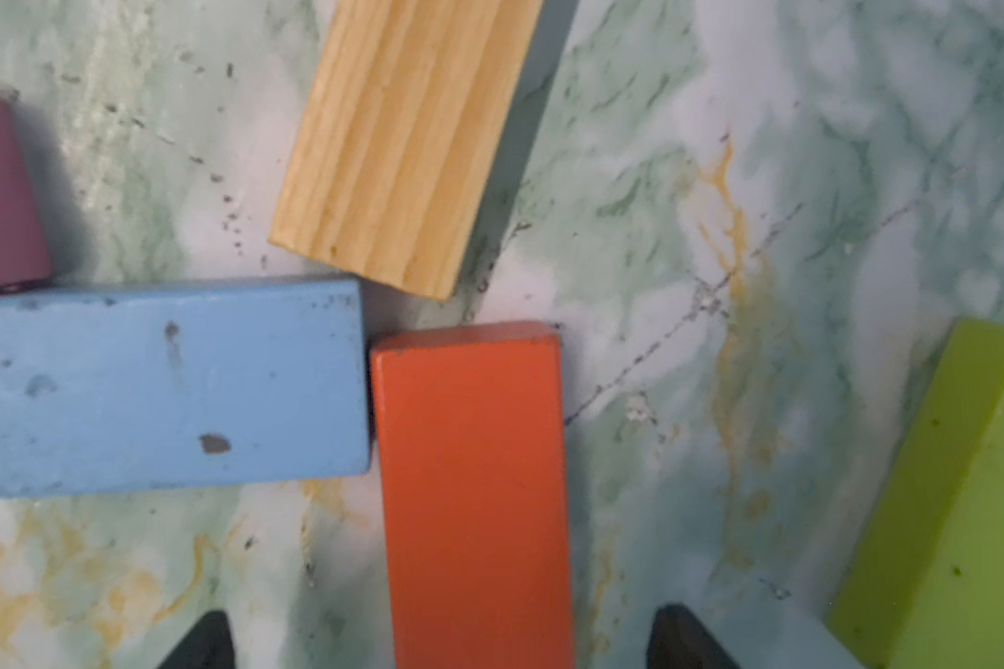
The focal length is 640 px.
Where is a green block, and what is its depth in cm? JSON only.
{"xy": [996, 525], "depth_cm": 10.6}
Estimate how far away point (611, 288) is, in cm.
11.4
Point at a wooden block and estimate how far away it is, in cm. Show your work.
Pixel: (421, 59)
Opposite edges: (329, 36), (512, 93)
Span in pixels = √((512 − 329)² + (93 − 36)²) = 192 px
Actual span ≈ 2.8 cm
Distance from the camera = focal length × actual span ÷ span in pixels = 640 × 2.8 ÷ 192 = 9.3 cm
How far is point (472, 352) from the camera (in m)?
0.099
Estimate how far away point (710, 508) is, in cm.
11.9
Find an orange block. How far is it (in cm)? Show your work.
Pixel: (473, 525)
Opposite edges: (385, 535), (567, 521)
Span in pixels = √((567 − 385)² + (535 − 521)²) = 183 px
Actual span ≈ 2.9 cm
Distance from the camera = focal length × actual span ÷ span in pixels = 640 × 2.9 ÷ 183 = 10.1 cm
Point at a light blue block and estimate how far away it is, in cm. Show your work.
Pixel: (164, 387)
Opposite edges: (155, 286), (168, 487)
Span in pixels = √((168 − 155)² + (487 − 286)²) = 201 px
Actual span ≈ 2.9 cm
Distance from the camera = focal length × actual span ÷ span in pixels = 640 × 2.9 ÷ 201 = 9.2 cm
